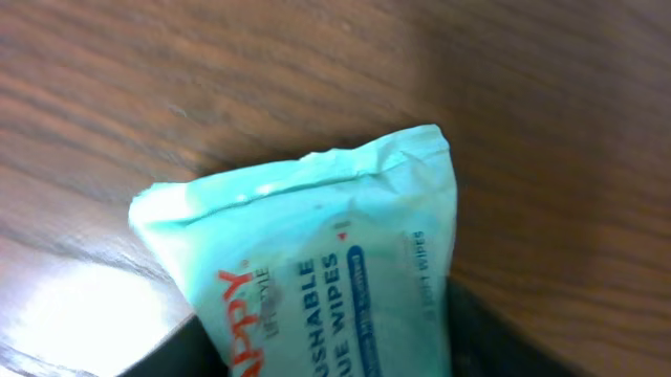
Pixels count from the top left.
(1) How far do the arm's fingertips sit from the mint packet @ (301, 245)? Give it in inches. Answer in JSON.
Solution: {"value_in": 1.2}
